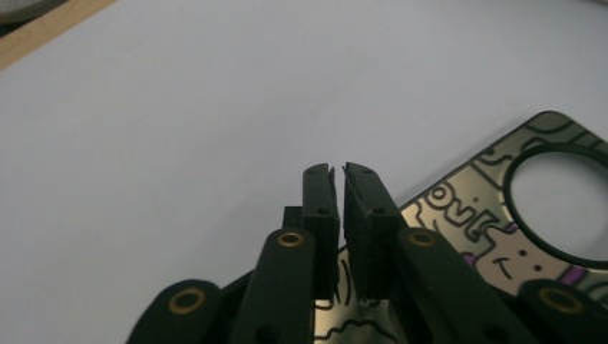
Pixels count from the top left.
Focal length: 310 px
The 3D distance between the spot at pixel (x=340, y=155) and the spot at pixel (x=162, y=208) comes to 9.9 cm.
The distance between the lens and the spot at pixel (x=340, y=155) is 16.7 cm.
The camera is separated from the spot at pixel (x=472, y=93) by 17.5 cm.
The camera's distance to the spot at pixel (x=162, y=208) is greater than its distance to the spot at pixel (x=148, y=301) by 2.3 cm.
From where the picture was taken, the spot at pixel (x=537, y=22) is about 19.4 cm away.
By my estimate, the spot at pixel (x=96, y=240) is 16.2 cm from the camera.
